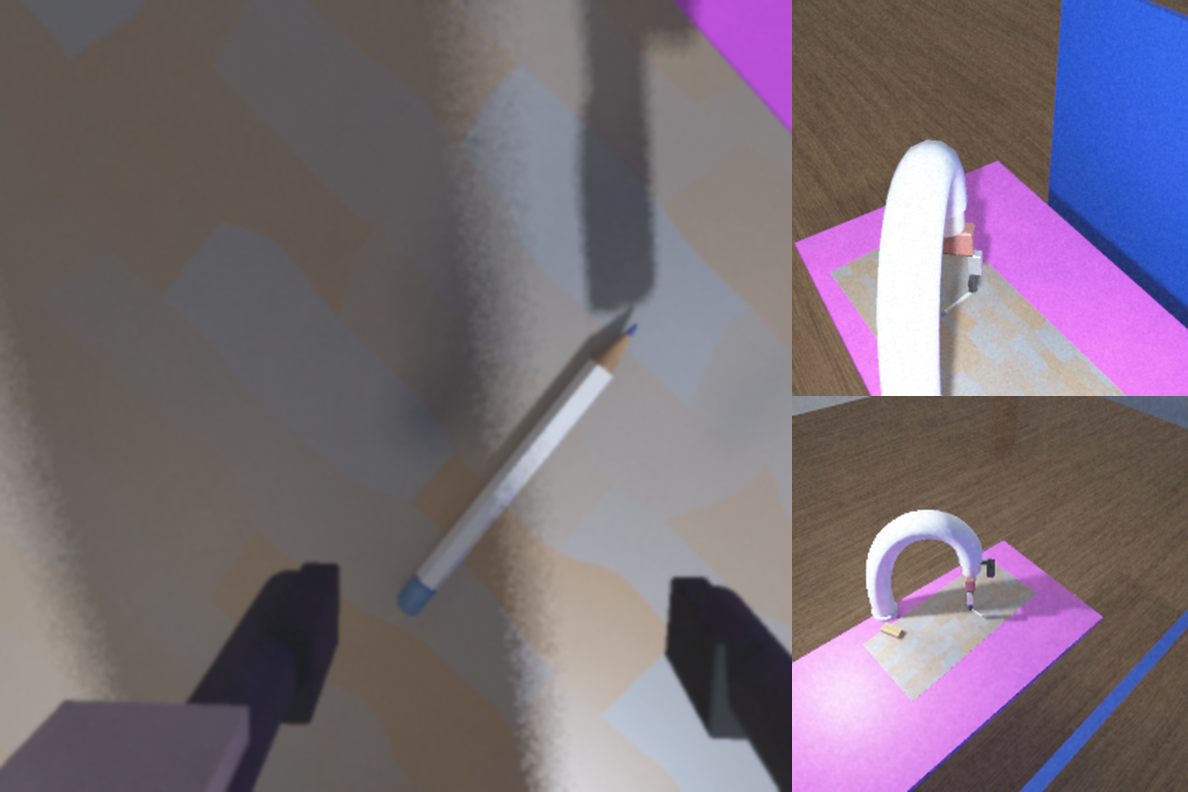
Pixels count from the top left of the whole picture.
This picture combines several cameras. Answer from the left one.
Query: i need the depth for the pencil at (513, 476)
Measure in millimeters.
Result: I'd say 199 mm.
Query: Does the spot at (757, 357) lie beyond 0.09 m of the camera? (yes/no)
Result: yes
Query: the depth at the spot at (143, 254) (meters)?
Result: About 0.204 m from the camera.
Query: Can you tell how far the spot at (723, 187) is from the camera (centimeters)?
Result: Roughly 19.1 cm.
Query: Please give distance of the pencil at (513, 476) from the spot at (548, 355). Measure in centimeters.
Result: roughly 3.2 cm
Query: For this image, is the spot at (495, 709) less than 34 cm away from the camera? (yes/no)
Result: yes
